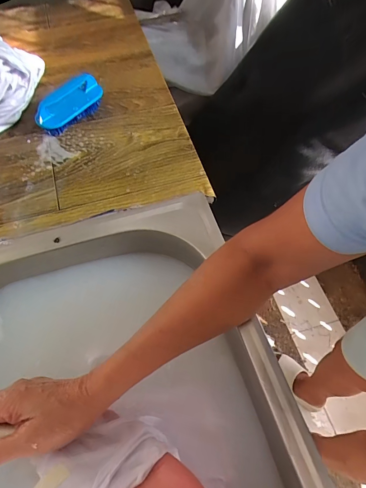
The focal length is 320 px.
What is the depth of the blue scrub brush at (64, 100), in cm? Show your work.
Opposite edges: (37, 125), (99, 84)
Actual size parallel to the image plane ≈ 12.2 cm
Size in pixels = √((99 − 37)² + (125 − 84)²) = 74 px
Distance from the camera = focal length × actual size ÷ size in pixels = 320 × 12.2 ÷ 74 = 52.8 cm
